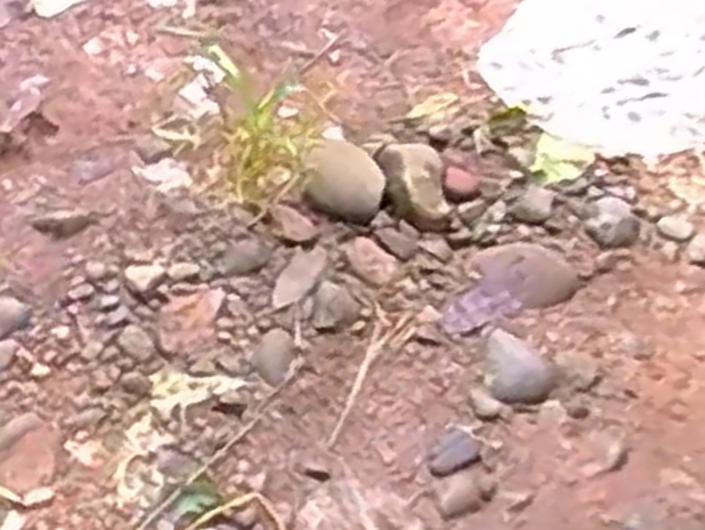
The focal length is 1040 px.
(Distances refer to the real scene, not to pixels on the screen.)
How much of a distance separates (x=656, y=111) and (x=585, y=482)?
0.424 meters

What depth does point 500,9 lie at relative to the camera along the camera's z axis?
3.727 feet

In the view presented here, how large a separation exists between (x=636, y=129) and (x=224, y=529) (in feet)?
1.829

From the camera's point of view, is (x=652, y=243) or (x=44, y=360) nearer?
(x=44, y=360)

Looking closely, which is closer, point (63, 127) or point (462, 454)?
point (462, 454)

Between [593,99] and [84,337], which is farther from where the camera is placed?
[593,99]

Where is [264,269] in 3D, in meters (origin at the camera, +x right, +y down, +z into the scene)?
(-0.075, 0.004, 0.878)

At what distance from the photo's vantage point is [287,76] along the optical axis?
1061 mm

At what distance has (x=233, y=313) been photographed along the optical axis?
85.2 cm

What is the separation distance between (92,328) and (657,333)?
460 millimetres

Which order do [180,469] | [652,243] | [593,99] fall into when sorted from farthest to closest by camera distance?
[593,99], [652,243], [180,469]

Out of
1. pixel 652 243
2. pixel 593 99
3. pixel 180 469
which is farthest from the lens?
pixel 593 99

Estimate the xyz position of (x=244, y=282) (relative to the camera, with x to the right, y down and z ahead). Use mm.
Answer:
(-90, 15, 869)

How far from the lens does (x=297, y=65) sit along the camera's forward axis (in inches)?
41.92

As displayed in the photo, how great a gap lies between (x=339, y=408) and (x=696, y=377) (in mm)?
283

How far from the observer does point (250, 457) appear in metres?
0.772

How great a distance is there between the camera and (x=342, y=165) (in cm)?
94.1

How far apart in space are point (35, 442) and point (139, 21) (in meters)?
0.531

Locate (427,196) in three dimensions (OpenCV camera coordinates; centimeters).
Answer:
(6.6, -6.0, 92.1)

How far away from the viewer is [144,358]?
32.28 inches

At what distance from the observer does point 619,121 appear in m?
1.024

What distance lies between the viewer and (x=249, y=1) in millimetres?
1126

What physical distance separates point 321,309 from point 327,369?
57 millimetres
